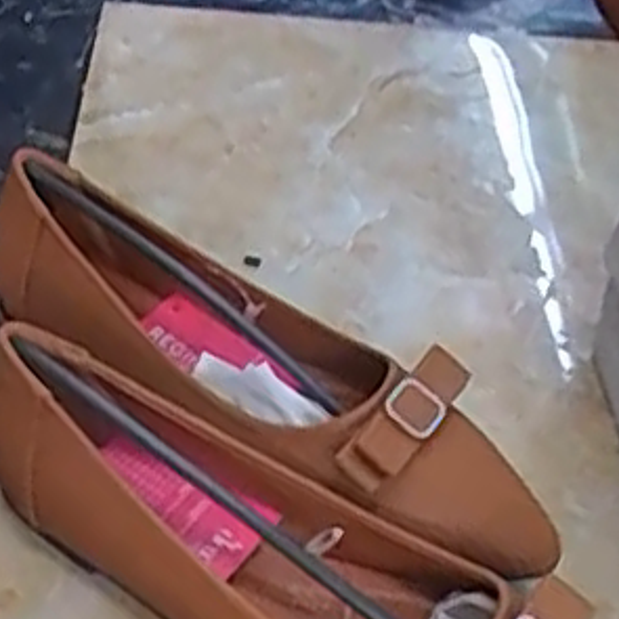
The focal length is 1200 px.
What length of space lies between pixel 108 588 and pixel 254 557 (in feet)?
0.185

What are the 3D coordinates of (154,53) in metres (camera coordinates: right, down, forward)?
(-0.092, -0.153, 0.706)

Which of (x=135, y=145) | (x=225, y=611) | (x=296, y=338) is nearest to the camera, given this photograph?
(x=225, y=611)

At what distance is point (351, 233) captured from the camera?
615 millimetres

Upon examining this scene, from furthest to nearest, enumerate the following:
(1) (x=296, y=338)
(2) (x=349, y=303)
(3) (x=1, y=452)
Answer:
(2) (x=349, y=303) > (1) (x=296, y=338) > (3) (x=1, y=452)

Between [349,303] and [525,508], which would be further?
[349,303]

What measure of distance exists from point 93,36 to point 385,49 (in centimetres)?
18.1

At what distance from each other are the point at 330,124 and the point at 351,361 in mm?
225

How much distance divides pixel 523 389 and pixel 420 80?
0.259 meters

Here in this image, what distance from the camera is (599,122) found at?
2.412ft

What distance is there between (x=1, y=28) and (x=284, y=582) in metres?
0.445

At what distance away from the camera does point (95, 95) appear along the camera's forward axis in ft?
2.219

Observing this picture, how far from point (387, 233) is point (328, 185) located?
0.048 m

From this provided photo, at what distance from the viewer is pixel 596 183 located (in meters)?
0.689

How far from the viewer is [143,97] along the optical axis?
0.675 m

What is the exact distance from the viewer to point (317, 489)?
0.440 metres

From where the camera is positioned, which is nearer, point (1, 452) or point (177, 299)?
point (1, 452)

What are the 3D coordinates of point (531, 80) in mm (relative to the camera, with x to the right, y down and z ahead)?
(139, -144, 767)

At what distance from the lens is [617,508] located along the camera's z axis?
0.509 metres

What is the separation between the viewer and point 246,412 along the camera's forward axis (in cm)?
46.4

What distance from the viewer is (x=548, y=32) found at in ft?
2.710

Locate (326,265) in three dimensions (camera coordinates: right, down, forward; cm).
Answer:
(0.8, -2.2, 59.0)

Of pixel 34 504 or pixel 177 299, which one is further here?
pixel 177 299
